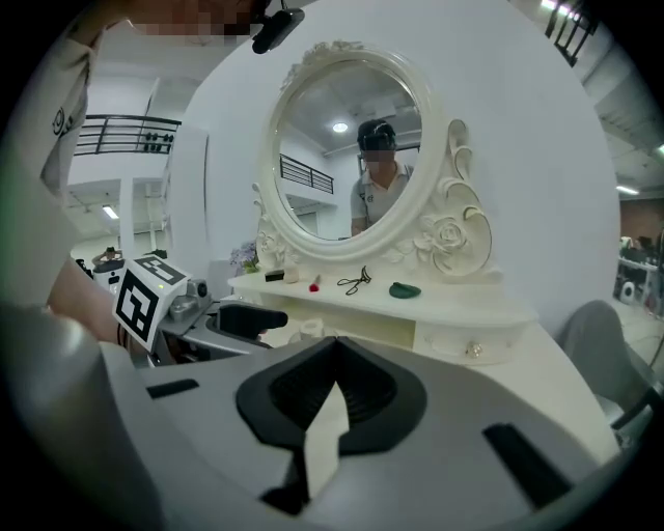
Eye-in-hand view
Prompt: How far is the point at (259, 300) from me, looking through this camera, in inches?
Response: 16.0 inches

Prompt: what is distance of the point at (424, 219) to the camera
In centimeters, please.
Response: 27.1 centimeters

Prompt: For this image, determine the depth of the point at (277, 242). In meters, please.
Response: 0.481 meters

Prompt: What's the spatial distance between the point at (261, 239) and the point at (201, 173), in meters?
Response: 0.967 meters

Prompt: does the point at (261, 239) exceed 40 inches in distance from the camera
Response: no

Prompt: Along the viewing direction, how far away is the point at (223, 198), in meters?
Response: 0.759 meters

